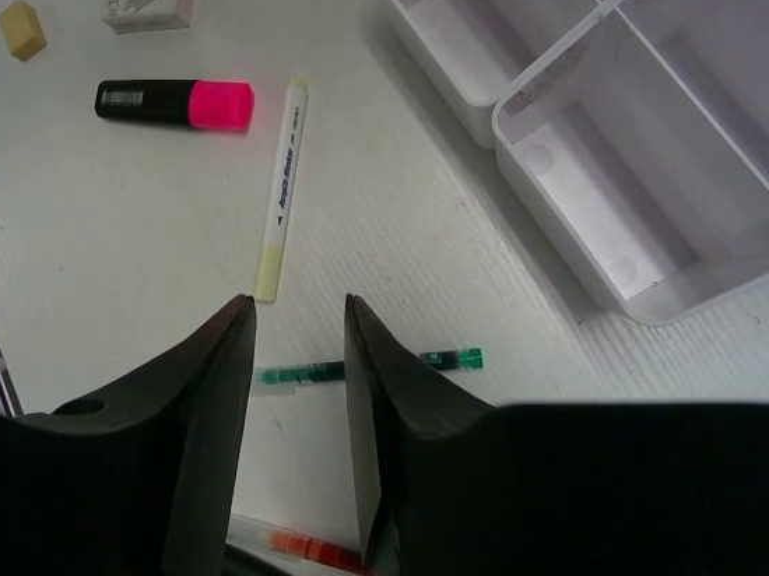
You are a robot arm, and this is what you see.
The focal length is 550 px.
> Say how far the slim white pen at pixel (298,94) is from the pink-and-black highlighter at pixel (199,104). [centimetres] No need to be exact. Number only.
6
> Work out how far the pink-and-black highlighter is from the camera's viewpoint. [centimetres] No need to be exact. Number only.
31
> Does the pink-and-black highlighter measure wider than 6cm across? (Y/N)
N
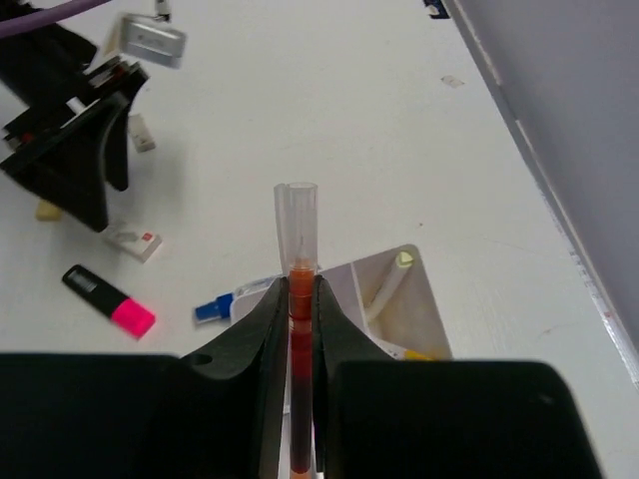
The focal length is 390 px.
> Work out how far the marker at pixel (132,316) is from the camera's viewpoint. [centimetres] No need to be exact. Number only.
37
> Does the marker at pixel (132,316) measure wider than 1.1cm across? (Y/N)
Y
